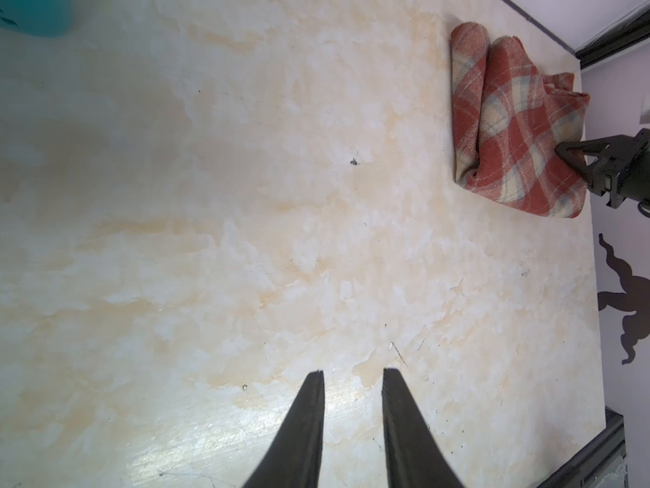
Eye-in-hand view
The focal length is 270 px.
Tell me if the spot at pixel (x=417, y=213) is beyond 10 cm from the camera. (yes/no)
Yes
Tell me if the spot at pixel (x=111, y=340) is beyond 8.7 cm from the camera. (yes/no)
Yes
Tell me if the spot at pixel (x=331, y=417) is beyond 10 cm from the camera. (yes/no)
Yes
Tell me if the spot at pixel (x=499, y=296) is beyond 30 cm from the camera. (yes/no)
Yes
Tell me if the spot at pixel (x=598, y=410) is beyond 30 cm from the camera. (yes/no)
Yes
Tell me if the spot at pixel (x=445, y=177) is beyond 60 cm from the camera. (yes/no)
No
